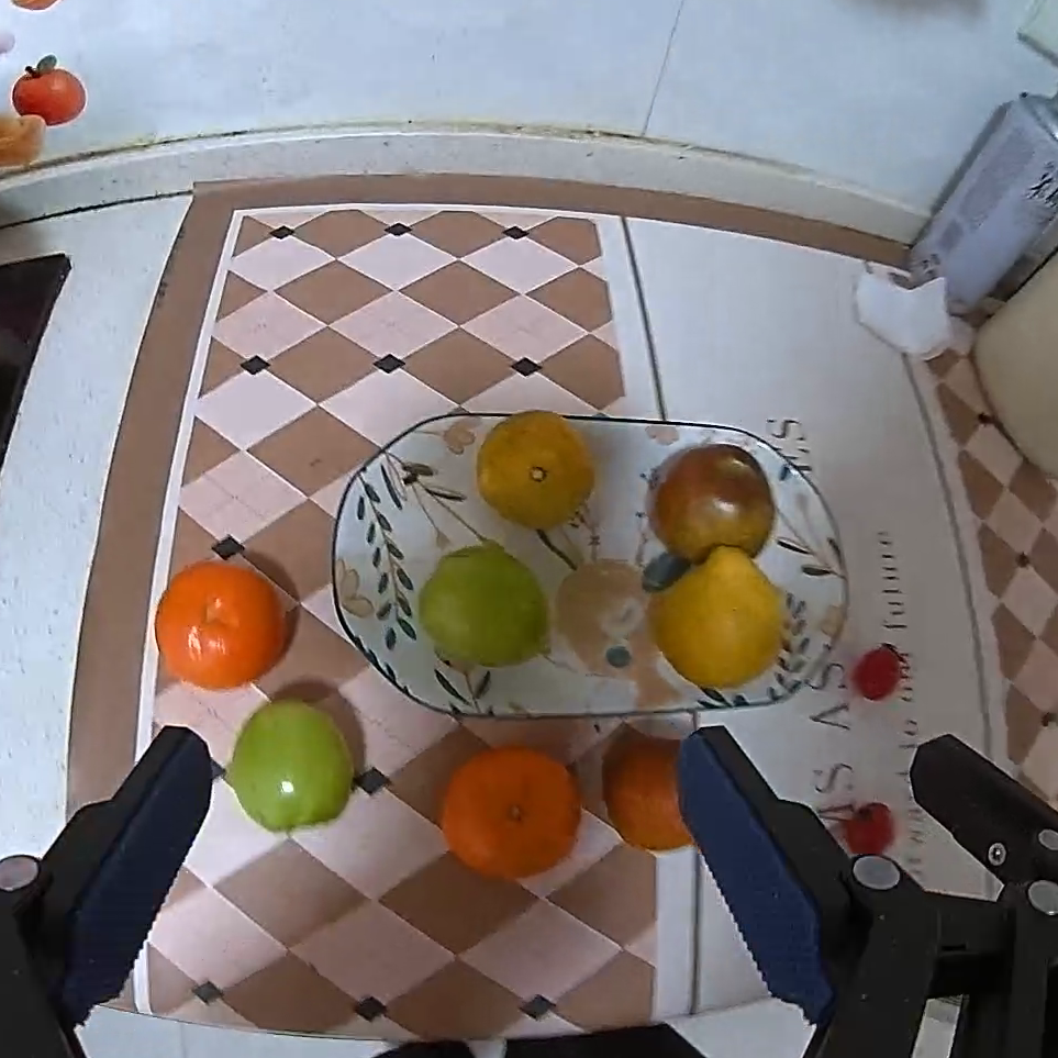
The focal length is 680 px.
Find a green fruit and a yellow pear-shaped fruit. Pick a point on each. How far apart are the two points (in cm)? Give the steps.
Green fruit: pixel (486, 614), depth: about 29.0 cm
Yellow pear-shaped fruit: pixel (717, 620), depth: about 28.2 cm
Gap across the image: about 10.4 cm
Depth gap = 29.0 - 28.2 = 0.8 cm
Straight-line distance = sqrt(gap across the image^2 + depth gap^2) = sqrt(10.4^2 + 0.8^2) = 10.4 cm
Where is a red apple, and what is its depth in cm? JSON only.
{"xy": [52, 93], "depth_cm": 35.1}
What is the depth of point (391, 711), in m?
0.329
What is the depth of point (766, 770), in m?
0.320
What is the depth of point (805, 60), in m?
0.330
